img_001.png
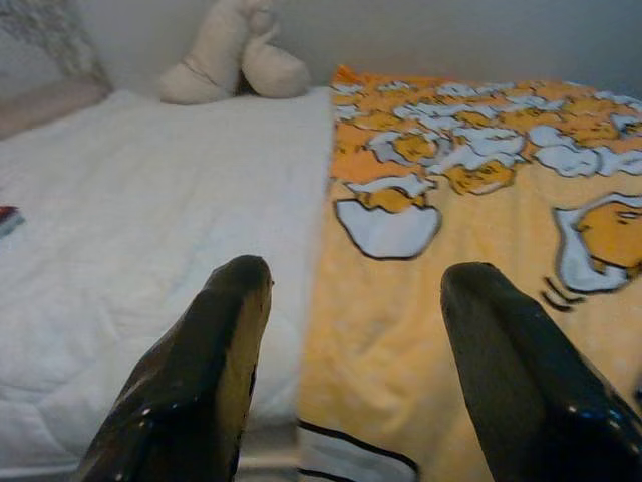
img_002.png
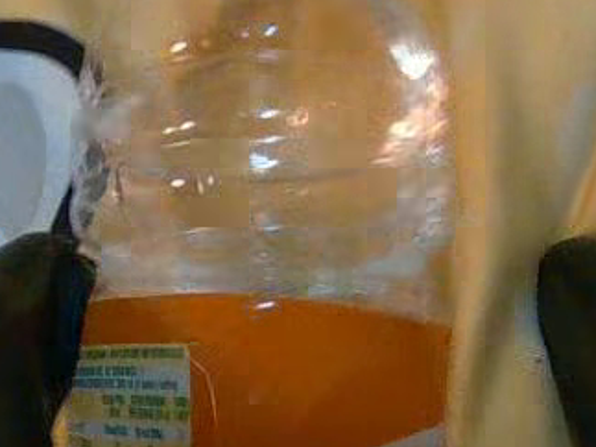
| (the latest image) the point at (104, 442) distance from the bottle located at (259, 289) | 27 millimeters |
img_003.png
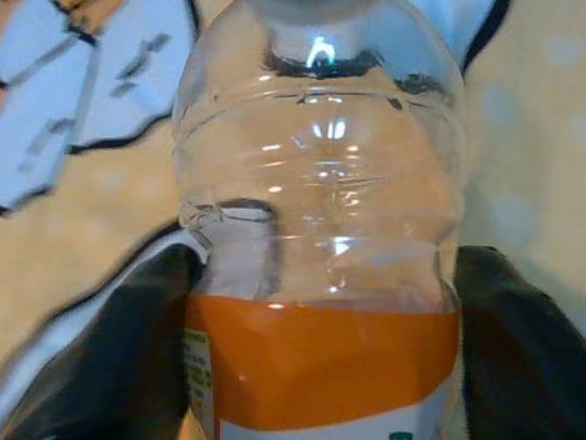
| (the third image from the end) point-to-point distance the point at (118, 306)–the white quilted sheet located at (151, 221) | 184 millimeters |
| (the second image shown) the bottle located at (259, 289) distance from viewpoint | 85 millimeters |
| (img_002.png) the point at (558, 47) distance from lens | 102 millimeters |
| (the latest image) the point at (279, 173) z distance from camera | 84 millimeters |
